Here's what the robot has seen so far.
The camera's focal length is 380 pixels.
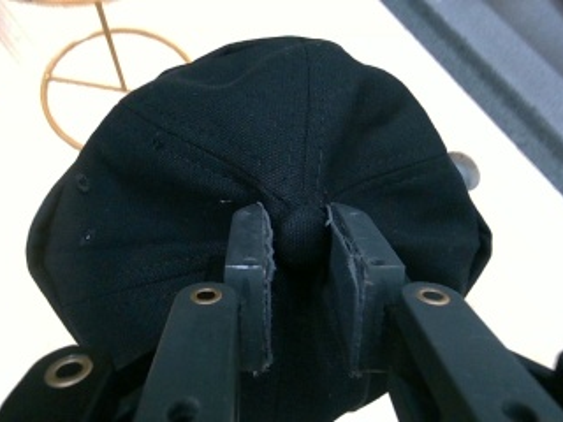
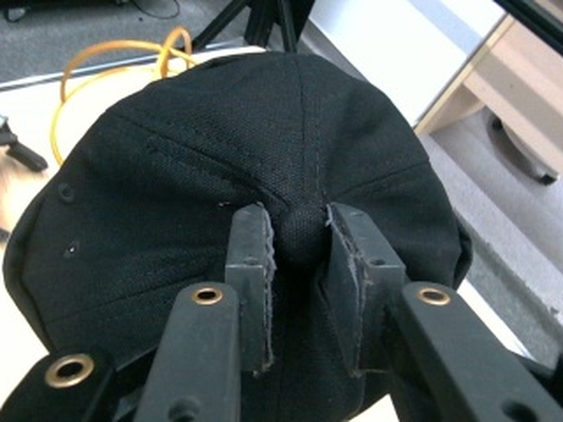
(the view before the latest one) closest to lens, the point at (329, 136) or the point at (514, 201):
the point at (329, 136)
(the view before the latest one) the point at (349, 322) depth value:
8 cm
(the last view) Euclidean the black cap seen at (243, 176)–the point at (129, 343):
6 cm
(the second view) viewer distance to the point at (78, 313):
14 cm
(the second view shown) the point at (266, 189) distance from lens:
11 cm
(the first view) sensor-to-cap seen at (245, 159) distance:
12 cm
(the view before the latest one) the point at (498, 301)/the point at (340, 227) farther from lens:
the point at (498, 301)
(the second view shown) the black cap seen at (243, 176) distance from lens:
12 cm
